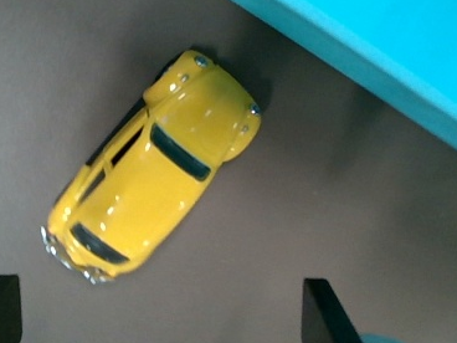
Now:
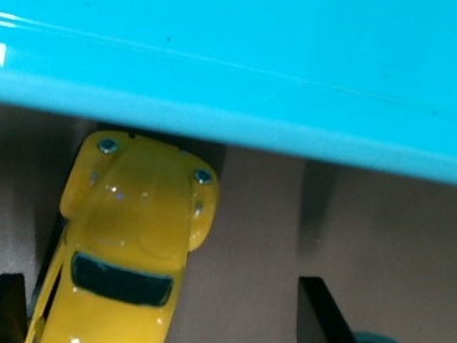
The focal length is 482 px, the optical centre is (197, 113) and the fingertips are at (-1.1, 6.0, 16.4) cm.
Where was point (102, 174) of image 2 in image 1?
[192, 78]
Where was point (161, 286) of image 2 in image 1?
[202, 169]
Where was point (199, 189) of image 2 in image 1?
[250, 116]
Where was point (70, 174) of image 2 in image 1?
[164, 72]
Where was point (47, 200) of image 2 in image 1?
[131, 88]
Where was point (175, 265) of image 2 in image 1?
[215, 160]
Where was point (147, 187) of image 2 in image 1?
[218, 98]
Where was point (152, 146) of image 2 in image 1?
[227, 76]
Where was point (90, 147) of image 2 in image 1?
[188, 57]
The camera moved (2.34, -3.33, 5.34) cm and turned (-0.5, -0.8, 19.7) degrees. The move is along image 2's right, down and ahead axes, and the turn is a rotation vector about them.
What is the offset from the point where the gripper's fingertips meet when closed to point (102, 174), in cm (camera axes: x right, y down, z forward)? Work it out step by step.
Same point in image 1: (192, 78)
Lens distortion: small
Without the rotation = (192, 78) rotated by (0.5, 0.8, -19.7) degrees = (186, 76)
Parallax in y = 76 − 174 = -98 px
Pixels from centre = 76 − 113 = -37 px
Depth = (focal length × move down − pixels from centre × move ahead) / parallax = (482 × (-3.33) − (-37) × 5.34) / (-98) = (-1605.06 − (-197.58)) / (-98) = -1407.48 / (-98) = 14.4 cm
Right of the camera = (x − centre x) × depth / focal length = (102 − 197) × 14.4 / 482 = -2.8 cm
Down from the camera = (y − centre y) × depth / focal length = (174 − 113) × 14.4 / 482 = 1.8 cm
From the fingertips = (right, down, depth) − fingertips = (-2.8, 1.8, 14.4) − (-1.1, 6.0, 16.4) = (-1.7, -4.2, -2.0) cm
Between the fingers? no
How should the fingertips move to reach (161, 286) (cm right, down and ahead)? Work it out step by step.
Same point in image 1: (202, 169)
Lens distortion: small
Without the rotation = (202, 169) rotated by (0.5, 0.8, -19.7) degrees = (226, 159)
Parallax in y = 159 − 286 = -127 px
Pixels from centre = 159 − 113 = 46 px
Depth = (focal length × move down − pixels from centre × move ahead) / parallax = (482 × (-3.33) − 46 × 5.34) / (-127) = (-1605.06 − 245.64) / (-127) = -1850.7 / (-127) = 14.6 cm
Right of the camera = (x − centre x) × depth / focal length = (161 − 197) × 14.6 / 482 = -1.1 cm
Down from the camera = (y − centre y) × depth / focal length = (286 − 113) × 14.6 / 482 = 5.2 cm
From the fingertips = (right, down, depth) − fingertips = (-1.1, 5.2, 14.6) − (-1.1, 6.0, 16.4) = (0.0, -0.8, -1.8) cm
Between the fingers? yes
